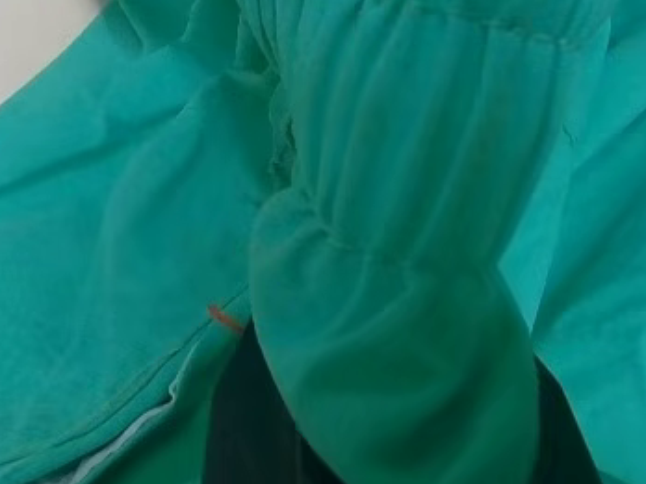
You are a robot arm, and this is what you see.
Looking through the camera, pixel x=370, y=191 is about 0.060 m away.
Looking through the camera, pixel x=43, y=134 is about 0.141 m away.
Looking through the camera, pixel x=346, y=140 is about 0.060 m away.
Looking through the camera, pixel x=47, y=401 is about 0.119 m away.
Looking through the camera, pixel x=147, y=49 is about 0.144 m away.
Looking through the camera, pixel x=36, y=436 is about 0.116 m away.
